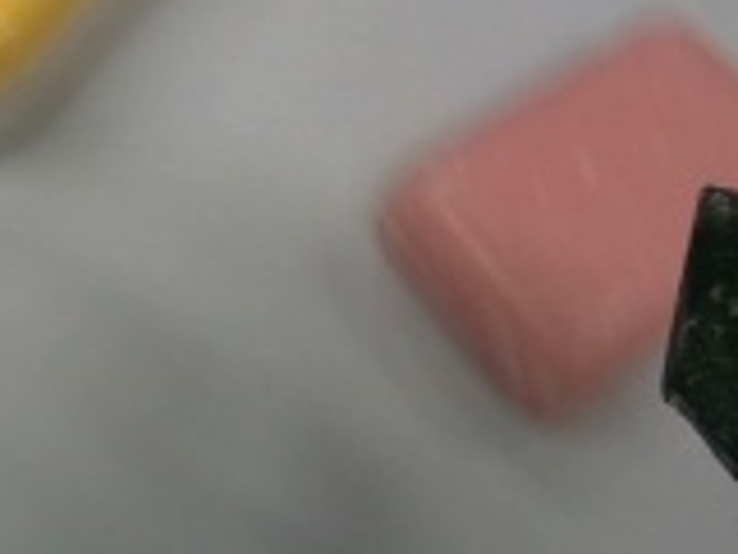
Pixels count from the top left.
| the point at column 460, row 368–the pink soap bar at column 616, row 208 distance (centimeters) | 4.3 |
| distance from camera to the point at column 547, row 290 (centimeters) | 18.0 |
| the pink soap bar at column 616, row 208 distance to camera (centimeters) | 18.8 |
